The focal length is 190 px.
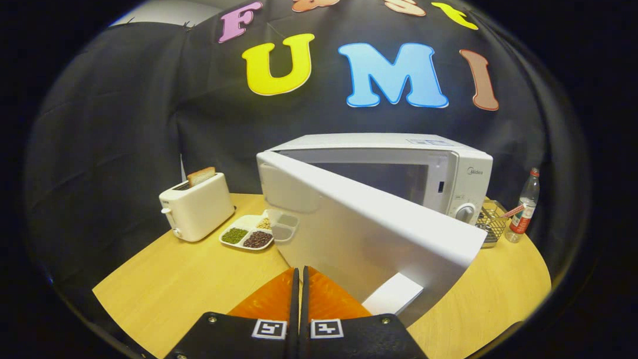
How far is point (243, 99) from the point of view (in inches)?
26.58

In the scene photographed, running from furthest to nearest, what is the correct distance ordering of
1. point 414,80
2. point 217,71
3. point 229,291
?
point 217,71 → point 414,80 → point 229,291

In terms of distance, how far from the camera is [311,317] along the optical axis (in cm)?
7.4

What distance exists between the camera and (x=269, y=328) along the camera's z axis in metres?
0.056

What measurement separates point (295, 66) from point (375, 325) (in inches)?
31.03

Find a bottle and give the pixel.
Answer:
(526, 206)

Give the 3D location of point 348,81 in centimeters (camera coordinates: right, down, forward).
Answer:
(10.8, -39.1, 58.5)

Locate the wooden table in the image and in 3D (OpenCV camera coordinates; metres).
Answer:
(177, 280), at (-0.305, 0.245, 0.276)

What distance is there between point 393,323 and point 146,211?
0.956m

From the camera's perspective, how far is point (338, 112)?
63.4cm

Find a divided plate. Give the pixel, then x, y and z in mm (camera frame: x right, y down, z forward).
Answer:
[247,232], at (-187, 160, 468)

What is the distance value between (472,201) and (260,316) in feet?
1.084

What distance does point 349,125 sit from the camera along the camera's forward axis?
2.101 feet

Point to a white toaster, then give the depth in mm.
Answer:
[197,206], 430 mm

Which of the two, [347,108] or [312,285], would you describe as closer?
[312,285]

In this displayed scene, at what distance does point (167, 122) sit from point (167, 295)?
85.4 centimetres

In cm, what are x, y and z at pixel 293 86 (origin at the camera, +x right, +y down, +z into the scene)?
(-8.7, -39.3, 63.1)

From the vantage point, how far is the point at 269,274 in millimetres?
322

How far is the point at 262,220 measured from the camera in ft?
1.728

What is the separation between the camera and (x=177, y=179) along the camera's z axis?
2.506 feet

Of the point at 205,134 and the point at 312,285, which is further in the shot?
the point at 205,134

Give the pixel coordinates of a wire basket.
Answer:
[493,223]

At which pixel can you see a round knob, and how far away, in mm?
(465, 212), 246 mm
